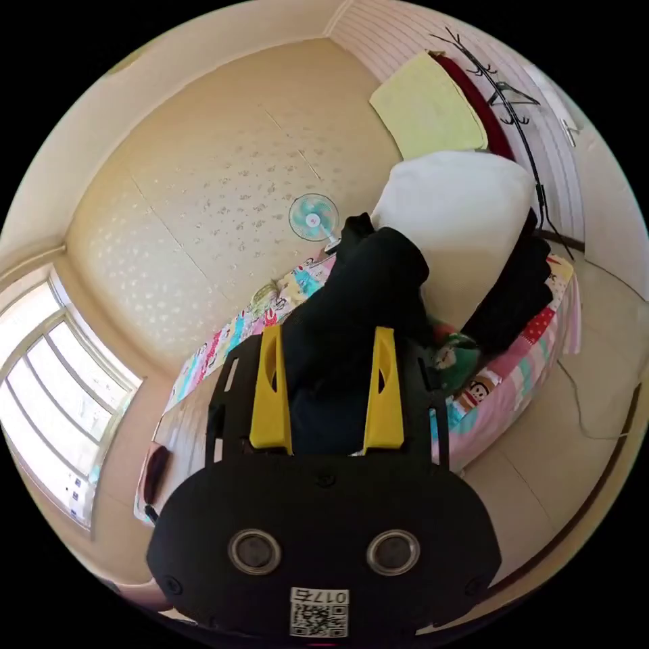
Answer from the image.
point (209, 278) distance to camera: 1.49 metres
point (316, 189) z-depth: 1.34 metres
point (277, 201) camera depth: 1.34 metres
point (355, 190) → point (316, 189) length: 0.34 metres
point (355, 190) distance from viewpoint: 1.38 metres
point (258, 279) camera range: 1.61 metres
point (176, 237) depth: 1.25 metres
